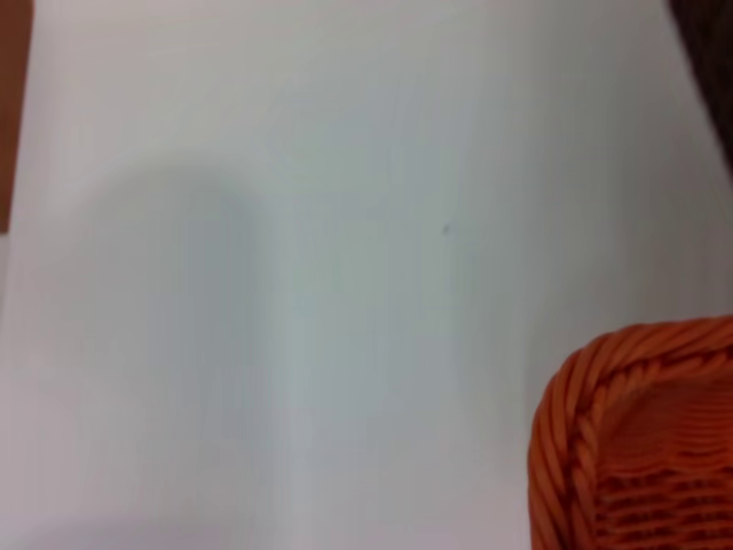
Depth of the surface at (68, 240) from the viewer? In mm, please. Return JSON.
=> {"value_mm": 278}
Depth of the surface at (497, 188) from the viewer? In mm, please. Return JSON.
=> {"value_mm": 286}
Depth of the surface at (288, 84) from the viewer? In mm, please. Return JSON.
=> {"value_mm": 295}
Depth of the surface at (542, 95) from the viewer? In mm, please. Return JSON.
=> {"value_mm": 296}
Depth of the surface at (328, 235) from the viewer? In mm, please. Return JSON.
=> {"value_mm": 280}
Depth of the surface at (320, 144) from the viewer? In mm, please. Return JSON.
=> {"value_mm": 289}
